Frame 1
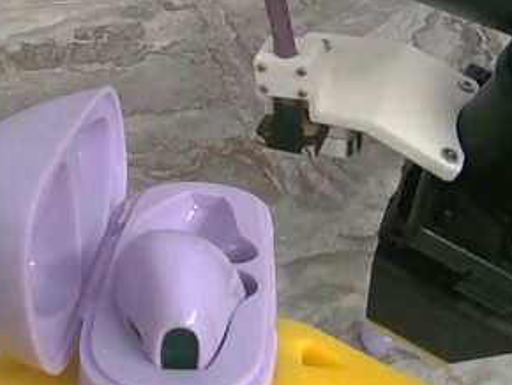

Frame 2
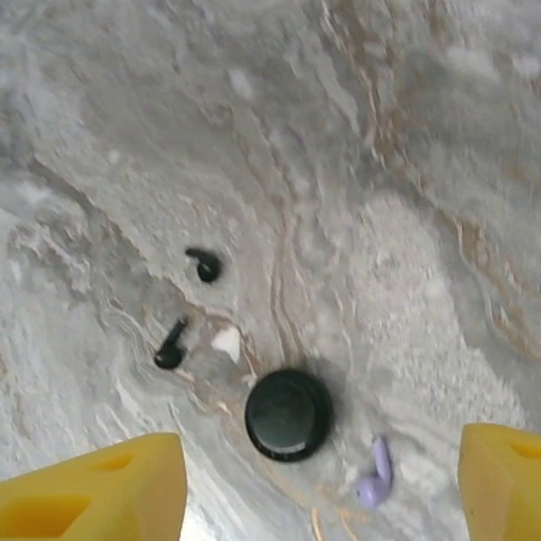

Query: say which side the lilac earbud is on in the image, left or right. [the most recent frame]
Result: right
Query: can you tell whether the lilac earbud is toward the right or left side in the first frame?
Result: left
